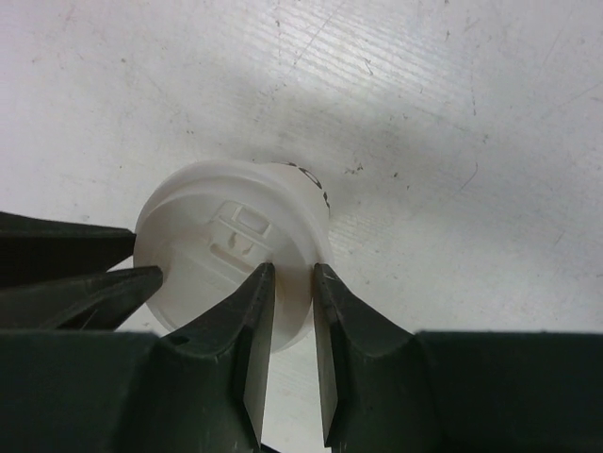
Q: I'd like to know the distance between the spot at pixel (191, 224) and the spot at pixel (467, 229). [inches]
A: My estimate is 7 in.
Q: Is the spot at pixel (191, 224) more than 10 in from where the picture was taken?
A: no
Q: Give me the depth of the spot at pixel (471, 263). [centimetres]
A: About 25 cm.
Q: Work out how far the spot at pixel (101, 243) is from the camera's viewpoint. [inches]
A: About 6 in from the camera.
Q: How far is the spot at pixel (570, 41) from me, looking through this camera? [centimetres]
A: About 20 cm from the camera.
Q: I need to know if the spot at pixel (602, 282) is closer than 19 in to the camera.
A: yes
